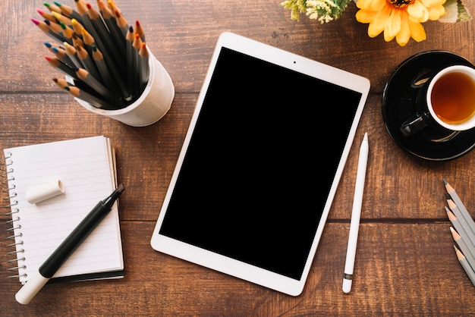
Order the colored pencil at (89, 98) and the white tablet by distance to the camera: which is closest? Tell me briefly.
Should be the colored pencil.
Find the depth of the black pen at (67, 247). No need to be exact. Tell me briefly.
25 inches or so.
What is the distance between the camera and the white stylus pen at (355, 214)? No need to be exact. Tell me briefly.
About 25 inches from the camera.
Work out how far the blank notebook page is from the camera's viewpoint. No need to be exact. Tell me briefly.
Estimated at 25 inches.
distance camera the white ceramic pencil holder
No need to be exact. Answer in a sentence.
The camera is 22 inches from the white ceramic pencil holder.
